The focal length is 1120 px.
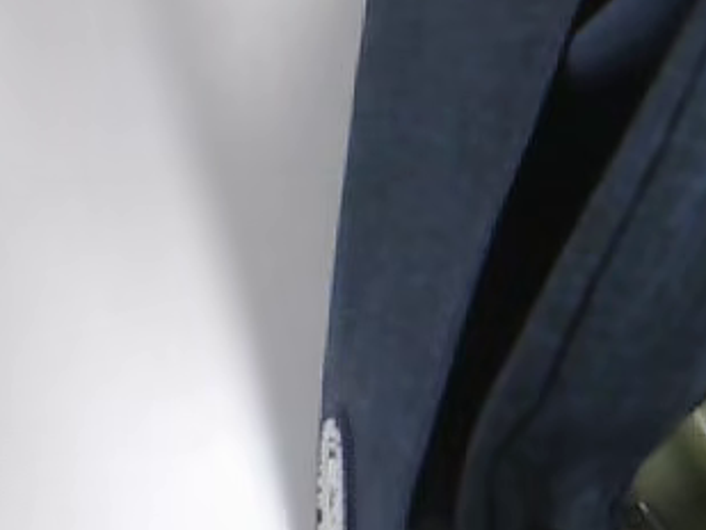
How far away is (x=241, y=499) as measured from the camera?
0.322 meters

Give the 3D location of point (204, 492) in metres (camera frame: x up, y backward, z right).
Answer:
(-0.064, -0.321, -0.042)

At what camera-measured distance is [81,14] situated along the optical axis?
1.070ft

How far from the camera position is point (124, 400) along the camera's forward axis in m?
0.321

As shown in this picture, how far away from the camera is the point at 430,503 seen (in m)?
0.121

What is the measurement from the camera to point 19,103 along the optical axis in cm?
32.2

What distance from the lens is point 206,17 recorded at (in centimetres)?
33.4

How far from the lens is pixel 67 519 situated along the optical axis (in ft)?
1.052

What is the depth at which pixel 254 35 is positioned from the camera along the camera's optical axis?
334 millimetres

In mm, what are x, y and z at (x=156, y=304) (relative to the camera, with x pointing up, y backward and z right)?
(-11, -323, -55)

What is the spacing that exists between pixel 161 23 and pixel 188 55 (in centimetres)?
1.1

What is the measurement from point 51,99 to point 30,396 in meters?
0.082

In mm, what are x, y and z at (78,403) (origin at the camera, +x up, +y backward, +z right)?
(-39, -321, -76)

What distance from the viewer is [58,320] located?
0.321 metres
